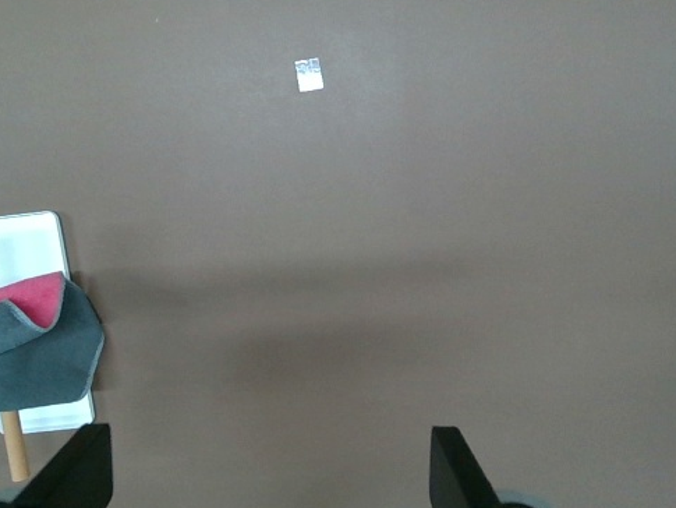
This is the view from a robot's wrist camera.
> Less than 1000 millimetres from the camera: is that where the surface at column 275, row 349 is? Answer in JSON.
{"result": true}
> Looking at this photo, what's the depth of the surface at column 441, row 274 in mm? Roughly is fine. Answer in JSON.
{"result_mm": 579}
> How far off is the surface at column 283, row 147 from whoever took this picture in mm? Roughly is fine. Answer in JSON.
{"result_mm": 546}
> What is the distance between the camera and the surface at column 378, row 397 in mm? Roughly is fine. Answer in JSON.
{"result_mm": 600}
